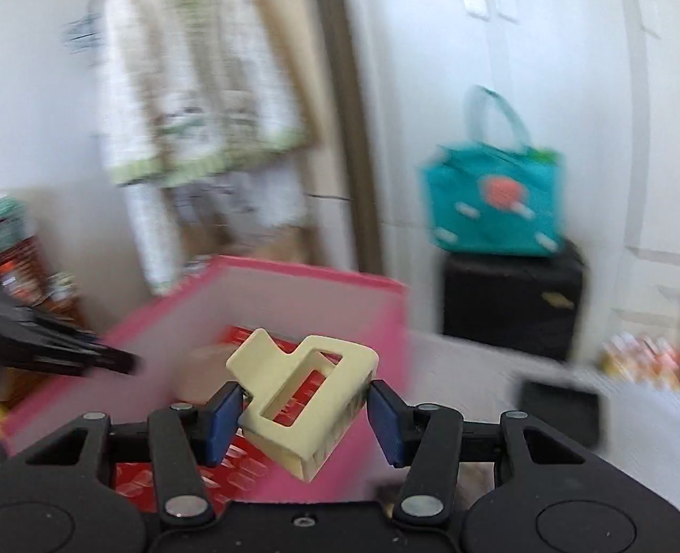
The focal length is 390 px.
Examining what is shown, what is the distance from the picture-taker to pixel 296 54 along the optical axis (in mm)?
1105

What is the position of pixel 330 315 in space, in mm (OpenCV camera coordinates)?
(-8, 37, 373)

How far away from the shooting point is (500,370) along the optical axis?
36.1 cm

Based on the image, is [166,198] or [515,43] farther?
[166,198]

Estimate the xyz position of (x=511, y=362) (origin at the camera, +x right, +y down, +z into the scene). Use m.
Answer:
(0.173, 0.083, 0.367)

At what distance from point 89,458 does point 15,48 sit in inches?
63.05

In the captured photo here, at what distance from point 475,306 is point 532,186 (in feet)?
0.974

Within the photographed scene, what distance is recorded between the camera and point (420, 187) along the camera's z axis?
104.9 centimetres

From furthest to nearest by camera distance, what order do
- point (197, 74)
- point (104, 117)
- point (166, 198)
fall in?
point (166, 198) > point (197, 74) > point (104, 117)

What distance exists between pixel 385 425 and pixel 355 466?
20.7cm

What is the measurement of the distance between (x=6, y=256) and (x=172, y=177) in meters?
0.659

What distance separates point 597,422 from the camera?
259 mm

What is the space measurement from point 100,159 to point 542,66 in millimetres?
1507

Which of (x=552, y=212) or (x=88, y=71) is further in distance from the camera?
(x=88, y=71)

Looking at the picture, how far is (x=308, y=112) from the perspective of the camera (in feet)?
3.916

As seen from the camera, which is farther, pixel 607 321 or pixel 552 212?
pixel 607 321

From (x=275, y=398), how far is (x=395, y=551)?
8.0cm

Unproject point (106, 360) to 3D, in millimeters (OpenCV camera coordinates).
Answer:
(-187, 66, 276)

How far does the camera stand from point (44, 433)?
23.8 cm

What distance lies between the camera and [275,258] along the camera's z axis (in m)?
1.242

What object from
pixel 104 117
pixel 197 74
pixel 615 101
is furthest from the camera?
pixel 197 74

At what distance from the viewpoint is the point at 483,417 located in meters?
0.318

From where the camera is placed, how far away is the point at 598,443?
0.802 feet
